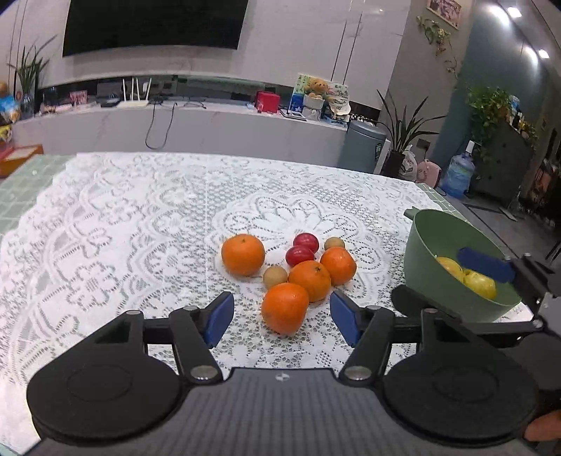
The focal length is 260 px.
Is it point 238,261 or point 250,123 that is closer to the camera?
point 238,261

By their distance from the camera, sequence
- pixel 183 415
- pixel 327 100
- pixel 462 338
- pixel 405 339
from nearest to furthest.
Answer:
1. pixel 183 415
2. pixel 462 338
3. pixel 405 339
4. pixel 327 100

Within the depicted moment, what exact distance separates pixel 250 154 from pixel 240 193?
1.244 meters

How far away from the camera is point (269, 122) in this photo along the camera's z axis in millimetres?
1498

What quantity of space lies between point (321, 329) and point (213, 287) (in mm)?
119

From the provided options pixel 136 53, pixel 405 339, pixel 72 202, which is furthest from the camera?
pixel 136 53

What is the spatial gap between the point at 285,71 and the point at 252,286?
171.6 cm

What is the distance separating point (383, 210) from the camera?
49.8 centimetres

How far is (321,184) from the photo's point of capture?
53.0 centimetres

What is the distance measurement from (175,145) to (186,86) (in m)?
0.456

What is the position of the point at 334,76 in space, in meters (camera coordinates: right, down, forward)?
(0.382, -1.139, 1.617)

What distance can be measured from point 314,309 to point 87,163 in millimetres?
519

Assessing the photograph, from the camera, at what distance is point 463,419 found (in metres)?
0.035

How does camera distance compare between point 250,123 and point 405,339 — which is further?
point 250,123

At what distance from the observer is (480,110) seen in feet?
6.013

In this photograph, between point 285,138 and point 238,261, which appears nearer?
point 238,261

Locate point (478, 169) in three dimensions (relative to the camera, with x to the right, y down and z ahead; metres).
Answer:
(2.042, -0.670, 2.086)

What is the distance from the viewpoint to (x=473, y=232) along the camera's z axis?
13.57 inches

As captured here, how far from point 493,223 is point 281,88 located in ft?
7.376

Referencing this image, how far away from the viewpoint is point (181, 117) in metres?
1.340

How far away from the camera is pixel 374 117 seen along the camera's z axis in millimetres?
1887

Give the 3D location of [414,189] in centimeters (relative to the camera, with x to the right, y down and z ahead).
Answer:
(37.2, -12.5, 65.5)

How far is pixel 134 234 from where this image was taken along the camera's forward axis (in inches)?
11.71
